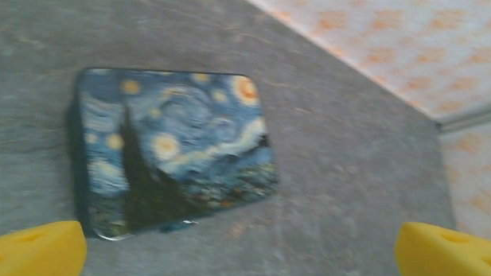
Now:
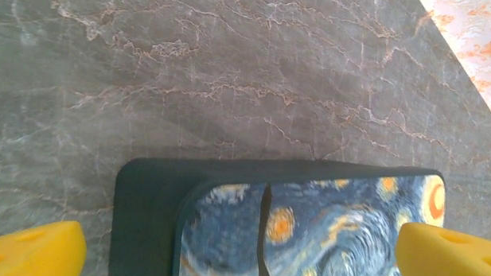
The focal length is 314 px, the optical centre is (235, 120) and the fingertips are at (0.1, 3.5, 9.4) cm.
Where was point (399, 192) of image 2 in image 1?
[212, 81]
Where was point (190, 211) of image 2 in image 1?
[82, 76]
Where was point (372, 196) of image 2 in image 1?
[189, 81]
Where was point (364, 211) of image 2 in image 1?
[185, 87]
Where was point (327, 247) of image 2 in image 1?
[164, 100]
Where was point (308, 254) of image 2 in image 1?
[152, 101]
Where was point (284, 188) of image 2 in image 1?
[129, 72]
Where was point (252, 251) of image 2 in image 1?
[117, 95]
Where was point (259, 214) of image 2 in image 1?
[118, 81]
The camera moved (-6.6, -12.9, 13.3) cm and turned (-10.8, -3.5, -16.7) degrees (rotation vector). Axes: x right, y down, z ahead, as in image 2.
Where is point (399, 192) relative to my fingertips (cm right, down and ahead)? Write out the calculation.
Match in image 1: (212, 81)
Lens distortion: small
With the camera's turn undone = (212, 81) rotated by (10.8, 3.5, 16.7) degrees = (252, 17)
Shift in y = 17 - 192 = -175 px
Pixels from centre = 17 - 120 = -103 px
Depth = (focal length × move down - pixels from centre × move ahead) / shift = (314 × (-12.9) - (-103) × 13.3) / (-175) = (-4050.6 - (-1369.9)) / (-175) = -2680.7 / (-175) = 15.3 cm
Right of the camera = (x - centre x) × depth / focal length = (399 - 235) × 15.3 / 314 = 8.0 cm
Down from the camera = (y - centre y) × depth / focal length = (192 - 120) × 15.3 / 314 = 3.5 cm
Offset = (right, down, depth) - fingertips = (8.0, 3.5, 15.3) - (0.1, 3.5, 9.4) = (7.9, 0.0, 5.9) cm
Would the fingertips close on that exact spot? no
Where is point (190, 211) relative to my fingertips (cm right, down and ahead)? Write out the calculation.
Match in image 1: (82, 76)
Lens distortion: small
With the camera's turn undone = (82, 76) rotated by (10.8, 3.5, 16.7) degrees = (125, -26)
Shift in y = -26 - 211 = -237 px
Pixels from centre = -26 - 120 = -146 px
Depth = (focal length × move down - pixels from centre × move ahead) / shift = (314 × (-12.9) - (-146) × 13.3) / (-237) = (-4050.6 - (-1941.8)) / (-237) = -2108.8 / (-237) = 8.9 cm
Right of the camera = (x - centre x) × depth / focal length = (190 - 235) × 8.9 / 314 = -1.3 cm
Down from the camera = (y - centre y) × depth / focal length = (211 - 120) × 8.9 / 314 = 2.6 cm
Offset = (right, down, depth) - fingertips = (-1.3, 2.6, 8.9) - (0.1, 3.5, 9.4) = (-1.4, -0.9, -0.5) cm
Would the fingertips close on that exact spot? maybe
